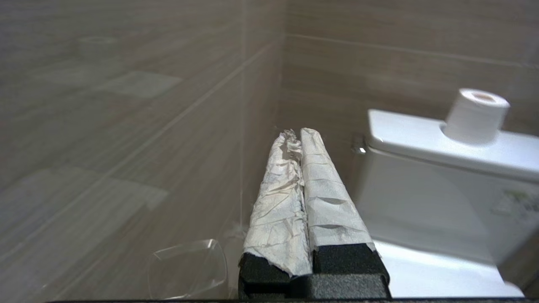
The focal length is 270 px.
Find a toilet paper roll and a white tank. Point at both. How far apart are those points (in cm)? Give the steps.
Toilet paper roll: at (474, 121), depth ≈ 59.5 cm
White tank: at (446, 192), depth ≈ 61.5 cm
Gap across the image ≈ 16.7 cm
Depth gap = 61.5 − 59.5 = 2.0 cm
Distance = √(gap across the image² + depth gap²) = √(16.7² + 2.0²) = 16.8 cm
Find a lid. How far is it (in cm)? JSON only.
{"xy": [406, 135], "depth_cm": 63.1}
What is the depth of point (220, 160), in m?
0.489
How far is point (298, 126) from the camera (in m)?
0.926
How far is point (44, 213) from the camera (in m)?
0.181
